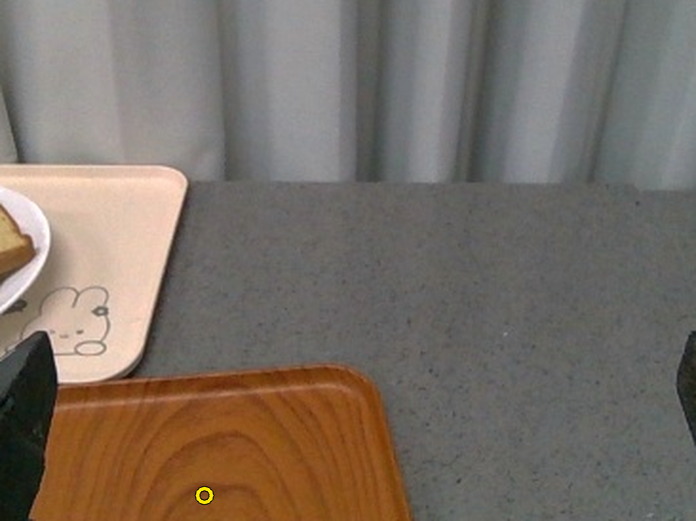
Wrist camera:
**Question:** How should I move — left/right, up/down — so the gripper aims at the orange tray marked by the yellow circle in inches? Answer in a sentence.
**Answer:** Move 2.2 inches to the left and 11.1 inches down to align with the orange tray marked by the yellow circle.

